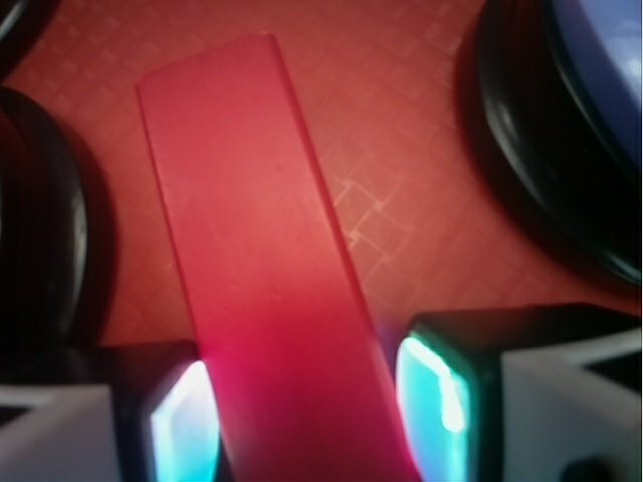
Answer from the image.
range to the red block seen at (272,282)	0.05 m
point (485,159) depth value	0.07 m
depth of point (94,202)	0.07 m
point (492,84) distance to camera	0.06 m
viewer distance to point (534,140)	0.06 m
